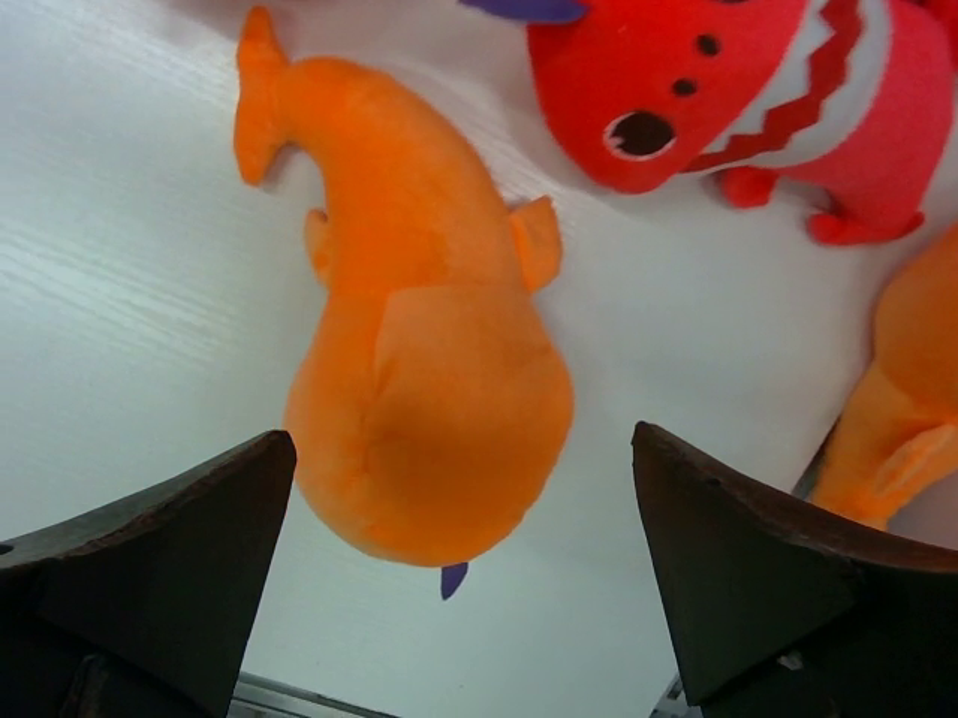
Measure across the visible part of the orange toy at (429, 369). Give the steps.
Physical span: about 18.8 cm
Opposite edges: (374, 71), (465, 559)
Span in the image = sqrt((465 - 374)^2 + (559 - 71)^2) = 496 px
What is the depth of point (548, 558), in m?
0.330
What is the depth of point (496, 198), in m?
0.230
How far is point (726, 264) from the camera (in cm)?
29.6
